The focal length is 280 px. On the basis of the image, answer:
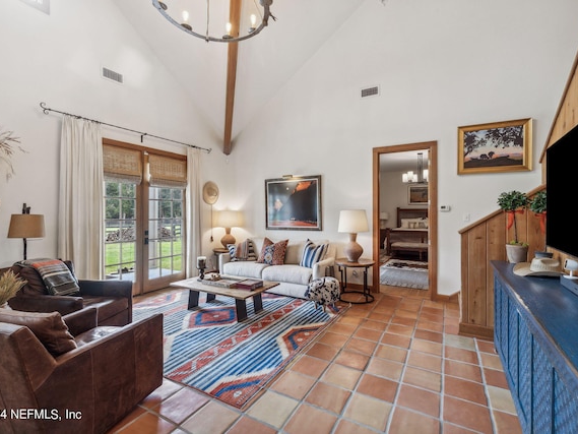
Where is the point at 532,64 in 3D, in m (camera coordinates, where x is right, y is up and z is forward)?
(3.05, 1.90, 3.49)

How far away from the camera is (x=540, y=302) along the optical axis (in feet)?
4.55

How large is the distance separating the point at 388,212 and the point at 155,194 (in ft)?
24.1

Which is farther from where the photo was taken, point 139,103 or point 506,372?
point 139,103

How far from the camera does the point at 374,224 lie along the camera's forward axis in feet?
14.9

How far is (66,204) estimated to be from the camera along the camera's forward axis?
360 cm

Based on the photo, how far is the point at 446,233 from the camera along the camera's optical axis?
13.2 feet

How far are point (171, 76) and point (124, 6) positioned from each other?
1065mm

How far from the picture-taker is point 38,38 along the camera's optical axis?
3414 mm

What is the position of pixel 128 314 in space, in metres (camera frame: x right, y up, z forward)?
(-1.70, -1.04, 3.06)

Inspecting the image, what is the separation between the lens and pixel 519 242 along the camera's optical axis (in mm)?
2544

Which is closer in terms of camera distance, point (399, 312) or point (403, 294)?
point (399, 312)

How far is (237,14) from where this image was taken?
157 inches

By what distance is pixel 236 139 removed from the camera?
6.10 metres

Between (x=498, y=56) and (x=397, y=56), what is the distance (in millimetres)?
1297

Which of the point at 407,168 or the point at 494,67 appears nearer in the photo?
the point at 494,67

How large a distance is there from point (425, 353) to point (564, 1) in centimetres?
438

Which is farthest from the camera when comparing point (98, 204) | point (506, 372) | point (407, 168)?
point (407, 168)

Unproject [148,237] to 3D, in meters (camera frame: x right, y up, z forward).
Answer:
(-2.30, -0.34, 4.72)

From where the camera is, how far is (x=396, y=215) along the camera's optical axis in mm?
9518

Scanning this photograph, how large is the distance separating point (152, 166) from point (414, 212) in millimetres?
7821

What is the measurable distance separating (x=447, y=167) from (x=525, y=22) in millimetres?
1937

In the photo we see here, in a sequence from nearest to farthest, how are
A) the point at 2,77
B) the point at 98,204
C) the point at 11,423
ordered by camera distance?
the point at 11,423
the point at 2,77
the point at 98,204
